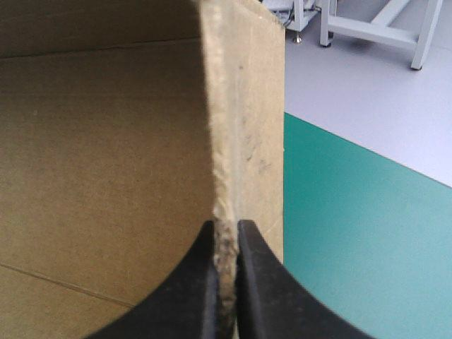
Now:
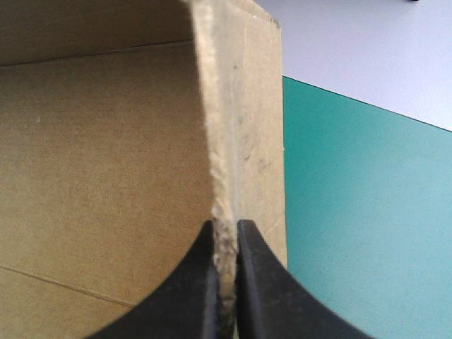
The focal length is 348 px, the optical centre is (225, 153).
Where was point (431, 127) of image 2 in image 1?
[432, 180]
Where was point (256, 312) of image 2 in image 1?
on the gripper
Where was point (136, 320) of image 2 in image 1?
on the gripper
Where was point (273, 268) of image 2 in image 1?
on the gripper
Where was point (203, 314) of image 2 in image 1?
on the gripper
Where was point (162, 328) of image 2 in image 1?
on the gripper
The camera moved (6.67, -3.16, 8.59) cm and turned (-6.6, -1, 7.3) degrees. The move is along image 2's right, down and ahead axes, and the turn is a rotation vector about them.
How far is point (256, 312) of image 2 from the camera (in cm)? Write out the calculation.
In image 1: it moves with the camera, so can't triangulate
Estimated depth: about 6.8 cm
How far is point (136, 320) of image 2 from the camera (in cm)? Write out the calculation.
In image 1: it moves with the camera, so can't triangulate
Estimated depth: about 6.4 cm
